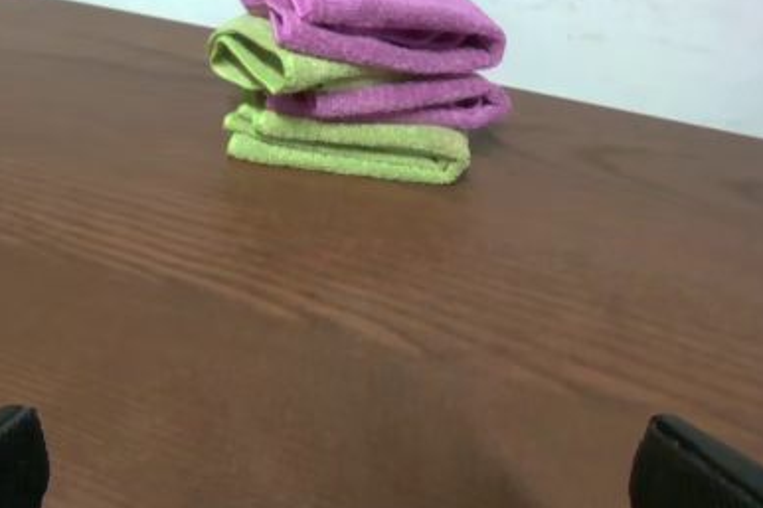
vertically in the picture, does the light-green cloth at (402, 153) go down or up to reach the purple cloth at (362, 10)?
up

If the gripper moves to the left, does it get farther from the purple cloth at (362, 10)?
yes

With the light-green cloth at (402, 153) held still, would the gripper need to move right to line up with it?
yes

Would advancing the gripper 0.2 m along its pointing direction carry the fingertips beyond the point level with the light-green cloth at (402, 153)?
no

